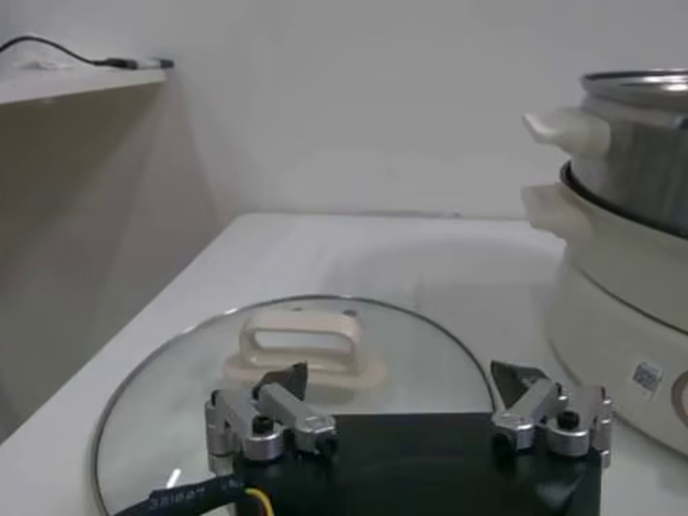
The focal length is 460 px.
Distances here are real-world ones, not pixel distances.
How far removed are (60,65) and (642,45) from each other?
73.7cm

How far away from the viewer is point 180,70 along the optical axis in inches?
26.19

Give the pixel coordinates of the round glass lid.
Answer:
[192, 386]

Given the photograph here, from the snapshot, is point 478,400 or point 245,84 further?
point 245,84

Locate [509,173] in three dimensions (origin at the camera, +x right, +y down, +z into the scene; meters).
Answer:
(0.239, -0.122, 0.648)

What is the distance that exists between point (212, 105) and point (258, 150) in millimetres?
89

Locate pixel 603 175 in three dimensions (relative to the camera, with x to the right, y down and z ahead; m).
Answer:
(0.166, -0.053, 0.283)

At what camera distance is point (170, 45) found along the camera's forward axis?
65.4 cm

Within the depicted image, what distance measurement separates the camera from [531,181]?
646 mm

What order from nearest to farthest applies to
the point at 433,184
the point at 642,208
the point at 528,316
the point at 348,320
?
the point at 642,208 < the point at 348,320 < the point at 528,316 < the point at 433,184

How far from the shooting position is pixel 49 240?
81.9 cm

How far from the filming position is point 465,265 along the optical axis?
0.542 m

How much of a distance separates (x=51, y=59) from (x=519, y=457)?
2.389 feet

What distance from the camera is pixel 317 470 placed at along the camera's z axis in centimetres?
13.7

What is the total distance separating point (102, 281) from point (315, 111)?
49.3 centimetres

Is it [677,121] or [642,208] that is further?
[642,208]

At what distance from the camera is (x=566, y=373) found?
1.181ft

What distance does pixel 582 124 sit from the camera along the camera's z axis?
285 millimetres
